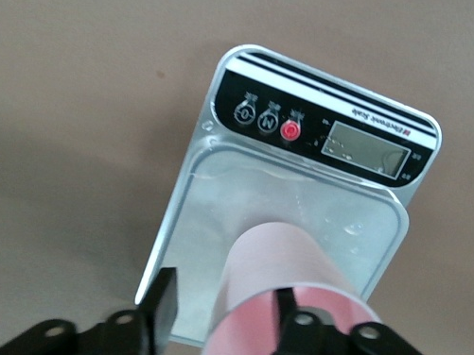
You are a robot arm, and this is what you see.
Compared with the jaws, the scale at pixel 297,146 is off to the right.
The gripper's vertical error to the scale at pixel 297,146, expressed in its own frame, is 60 mm up.
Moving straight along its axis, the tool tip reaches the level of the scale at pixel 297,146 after 65 mm.
